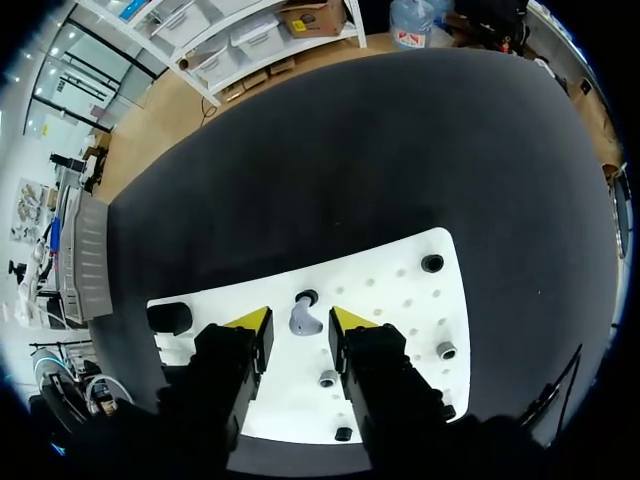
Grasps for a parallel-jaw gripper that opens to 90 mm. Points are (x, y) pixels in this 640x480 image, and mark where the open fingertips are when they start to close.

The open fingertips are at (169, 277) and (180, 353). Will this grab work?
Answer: Yes

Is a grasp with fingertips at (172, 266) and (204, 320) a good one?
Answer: No

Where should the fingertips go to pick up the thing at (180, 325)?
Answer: [[169, 290], [178, 341]]

